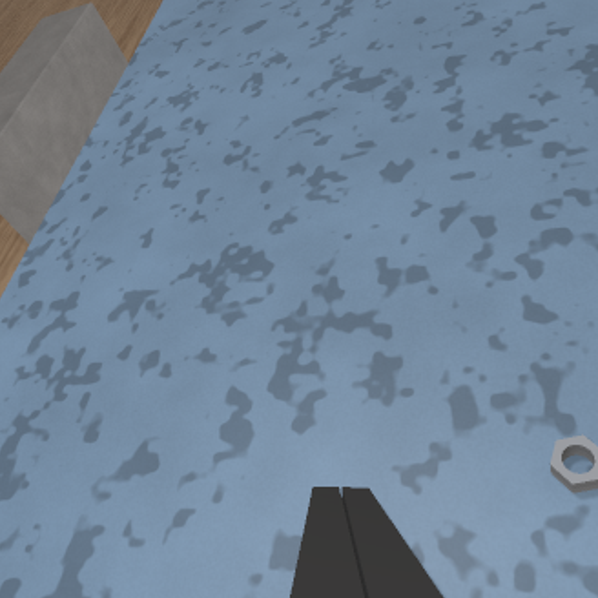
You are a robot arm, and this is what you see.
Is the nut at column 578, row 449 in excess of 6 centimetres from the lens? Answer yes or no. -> yes
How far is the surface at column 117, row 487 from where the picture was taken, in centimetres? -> 17.2 centimetres
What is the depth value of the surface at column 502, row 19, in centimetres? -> 24.7 centimetres
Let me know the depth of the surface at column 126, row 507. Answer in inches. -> 6.6 inches
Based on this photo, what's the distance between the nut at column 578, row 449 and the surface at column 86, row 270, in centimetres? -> 17.7 centimetres
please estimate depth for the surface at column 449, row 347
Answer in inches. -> 6.5 inches
